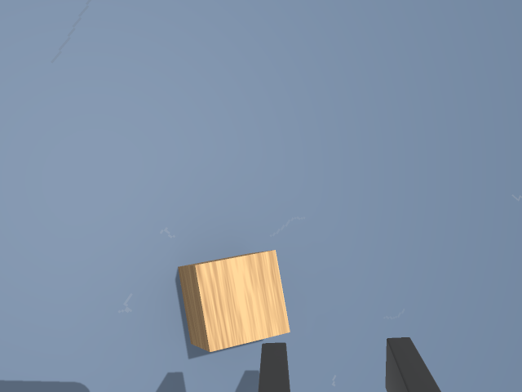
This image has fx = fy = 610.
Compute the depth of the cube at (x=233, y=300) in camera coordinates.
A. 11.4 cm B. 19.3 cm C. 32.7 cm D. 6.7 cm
B
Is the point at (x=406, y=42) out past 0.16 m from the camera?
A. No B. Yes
B
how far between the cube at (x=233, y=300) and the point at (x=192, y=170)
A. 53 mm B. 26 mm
A
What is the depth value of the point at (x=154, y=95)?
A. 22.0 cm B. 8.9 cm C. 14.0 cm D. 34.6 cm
A
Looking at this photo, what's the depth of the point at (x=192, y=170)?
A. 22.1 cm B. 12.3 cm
A
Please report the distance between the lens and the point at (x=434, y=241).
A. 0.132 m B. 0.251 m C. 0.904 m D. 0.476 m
B
